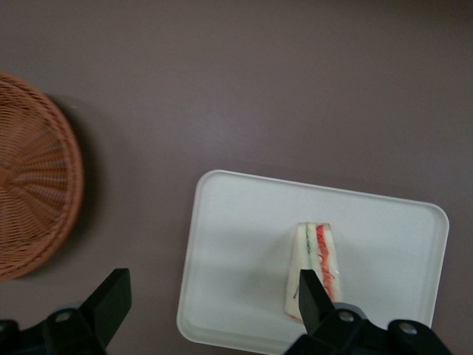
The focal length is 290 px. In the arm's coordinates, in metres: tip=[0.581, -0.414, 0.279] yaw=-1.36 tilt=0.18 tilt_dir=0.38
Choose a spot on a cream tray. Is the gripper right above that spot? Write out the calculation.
Cream tray: pixel (236, 244)
Going straight down, the gripper lands at: (235, 217)
Offset right in the image ≈ 0.001 m
Offset up in the image ≈ -0.041 m
Image right, in the arm's axes = (cos(yaw), sin(yaw)) = (cos(-1.36), sin(-1.36)) = (0.209, -0.978)
Image up, in the arm's axes = (-sin(yaw), cos(yaw)) = (0.978, 0.209)
Move = offset right × image right + offset up × image up = 0.001 × (0.209, -0.978) + (-0.041) × (0.978, 0.209) = (-0.040, -0.010) m
Target = tip + move = (0.581, -0.414) + (-0.040, -0.010) = (0.541, -0.424) m
Distance to move = √((-0.040)² + (-0.010)²) = 0.041 m
Lined up (within 0.02 m)? 0.041 ≥ 0.02, so no
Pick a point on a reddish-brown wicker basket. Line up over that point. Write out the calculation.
Reddish-brown wicker basket: pixel (33, 207)
Going straight down, the gripper lands at: (235, 217)
Offset right in the image ≈ -0.305 m
Offset up in the image ≈ 0.019 m
Image right, in the arm's axes = (cos(yaw), sin(yaw)) = (cos(-1.36), sin(-1.36)) = (0.209, -0.978)
Image up, in the arm's axes = (-sin(yaw), cos(yaw)) = (0.978, 0.209)
Move = offset right × image right + offset up × image up = -0.305 × (0.209, -0.978) + 0.019 × (0.978, 0.209) = (-0.045, 0.302) m
Target = tip + move = (0.581, -0.414) + (-0.045, 0.302) = (0.536, -0.112) m
Distance to move = √((-0.045)² + 0.302²) = 0.305 m
Already lined up (within 0.02 m)? 0.305 ≥ 0.02, so no
